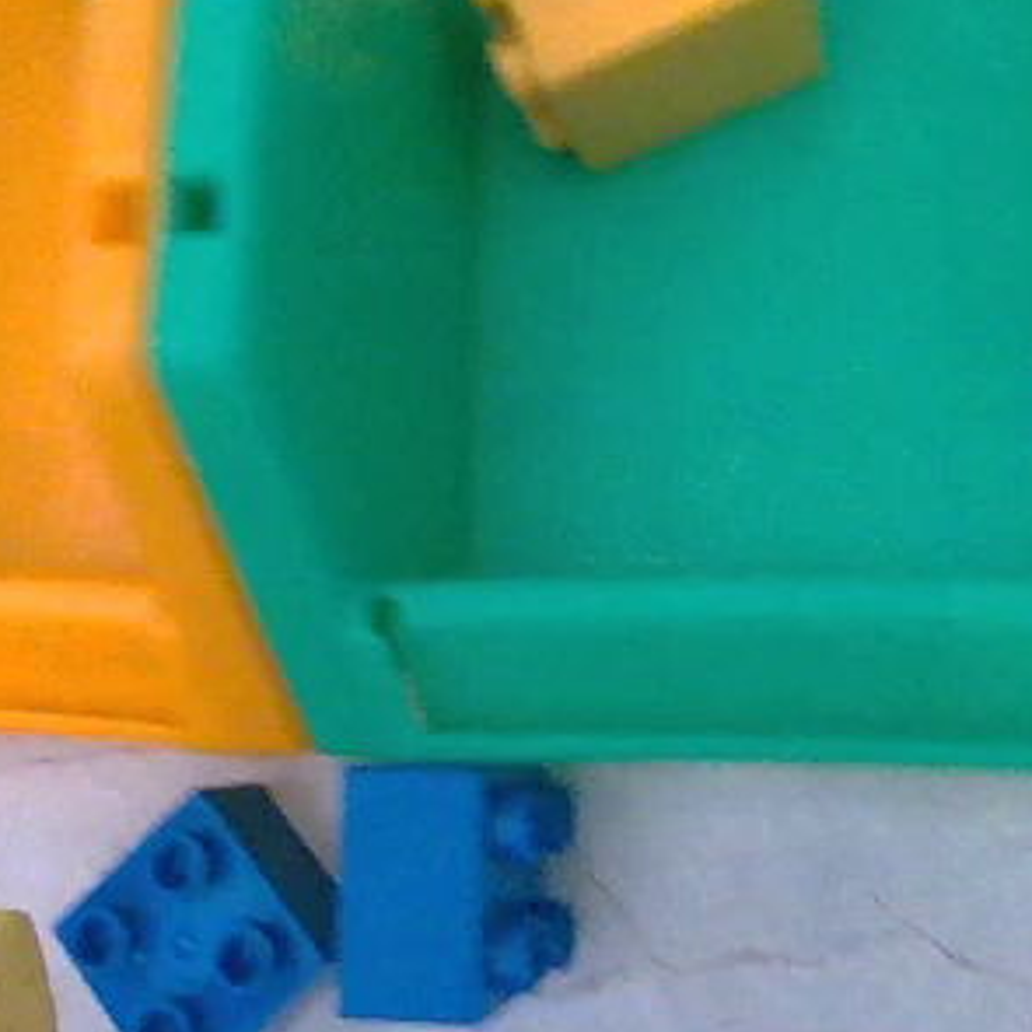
Moving the blue brick at pixel (208, 928) toward the green plastic bin at pixel (995, 404): up or down, as seen in the picture?
Up.
Does the blue brick at pixel (208, 928) measure wider than 2 cm?
Yes.
State whether the green plastic bin at pixel (995, 404) lies to the right or left of the blue brick at pixel (208, 928) as seen in the image.
Right.
